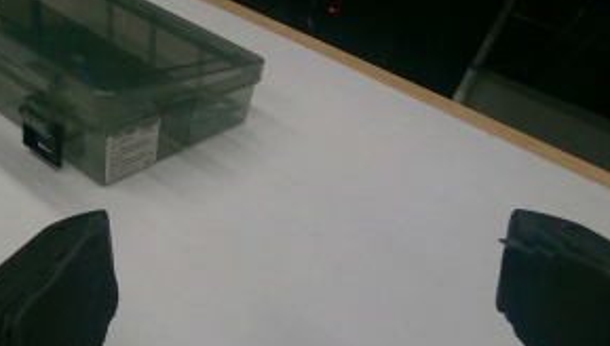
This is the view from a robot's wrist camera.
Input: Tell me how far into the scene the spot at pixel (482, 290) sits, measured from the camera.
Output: about 25.1 centimeters
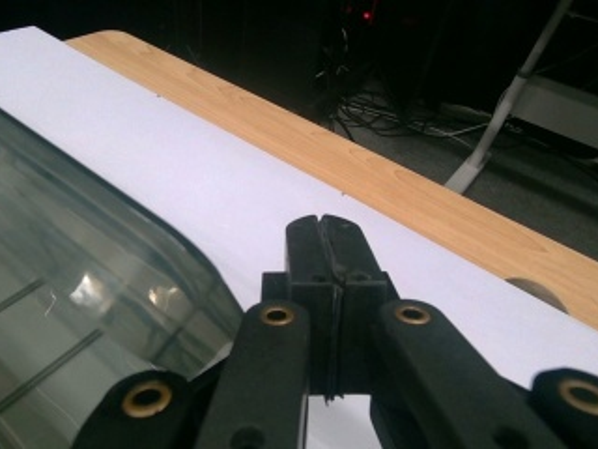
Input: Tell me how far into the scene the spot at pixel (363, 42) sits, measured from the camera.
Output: about 175.0 centimeters
